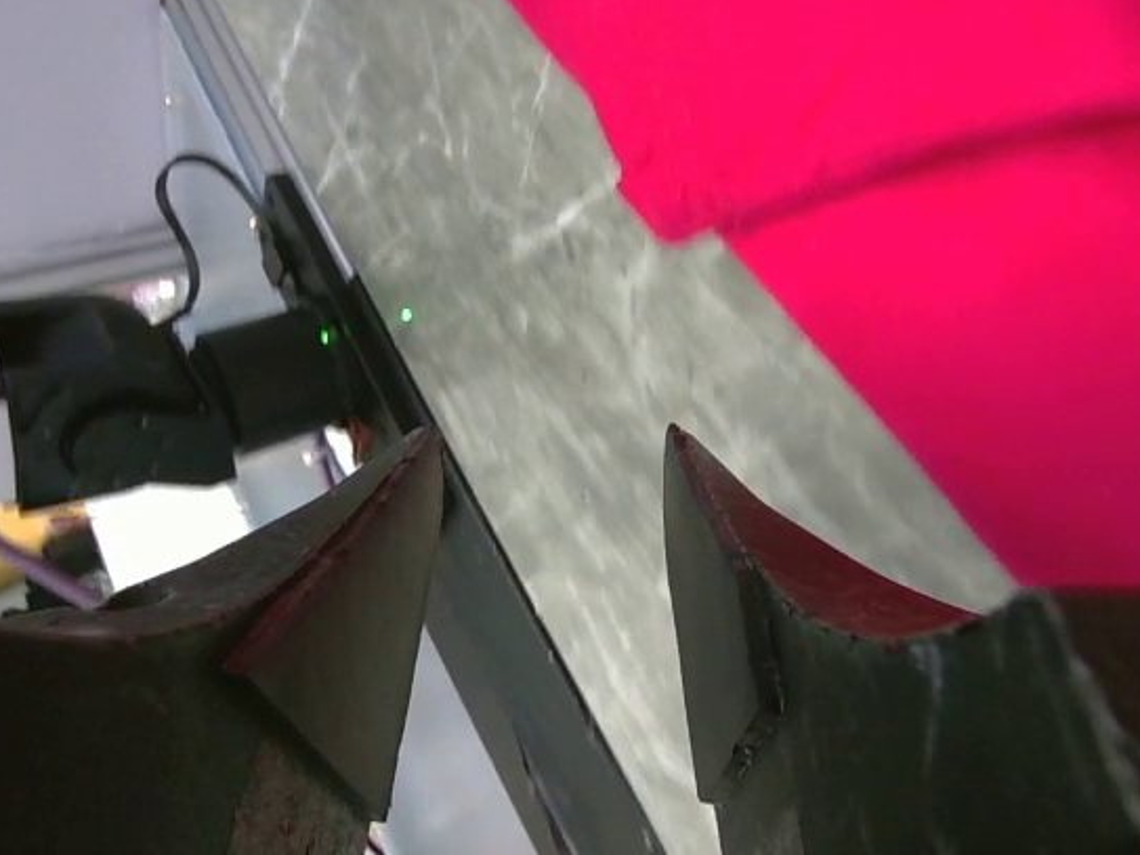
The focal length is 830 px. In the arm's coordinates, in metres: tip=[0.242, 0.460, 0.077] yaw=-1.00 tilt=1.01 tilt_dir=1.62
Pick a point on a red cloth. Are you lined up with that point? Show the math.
Red cloth: at (929, 76)
Where the gripper would land, going straight down: (786, 360)
Gap right in the image ≈ 0.037 m
Gap up in the image ≈ 0.065 m
Image right, in the arm's axes = (cos(yaw), sin(yaw)) = (cos(-1.00), sin(-1.00)) = (0.540, -0.841)
Image up, in the arm's axes = (-sin(yaw), cos(yaw)) = (0.841, 0.540)
Move = gap right × image right + gap up × image up = 0.037 × (0.540, -0.841) + 0.065 × (0.841, 0.540) = (0.075, 0.004) m
Target = tip + move = (0.242, 0.460) + (0.075, 0.004) = (0.317, 0.464) m
Length of the move = √(0.075² + 0.004²) = 0.075 m
Lined up (within 0.02 m)? 0.075 ≥ 0.02, so no
